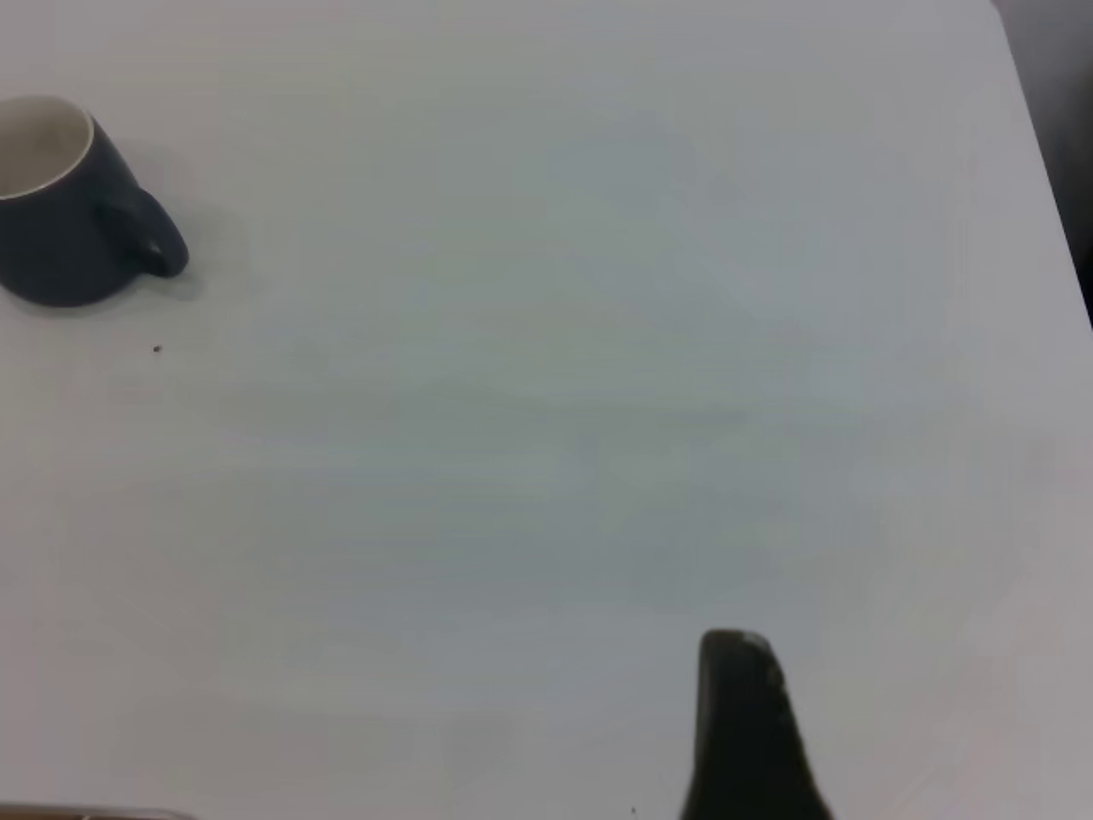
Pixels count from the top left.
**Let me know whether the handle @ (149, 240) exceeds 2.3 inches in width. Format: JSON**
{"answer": false}

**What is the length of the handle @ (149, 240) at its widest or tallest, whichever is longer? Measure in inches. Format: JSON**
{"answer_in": 2.0}

